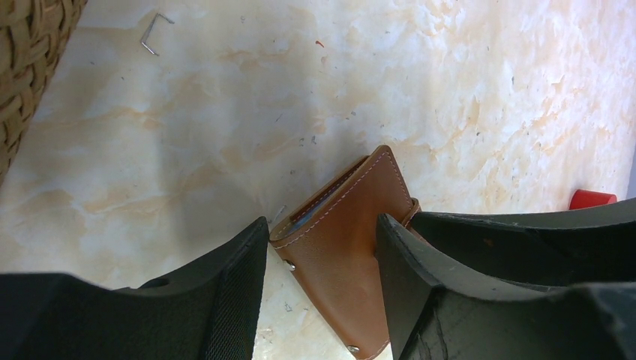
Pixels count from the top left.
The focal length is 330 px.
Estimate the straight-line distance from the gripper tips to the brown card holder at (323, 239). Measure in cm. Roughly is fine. 1 centimeter
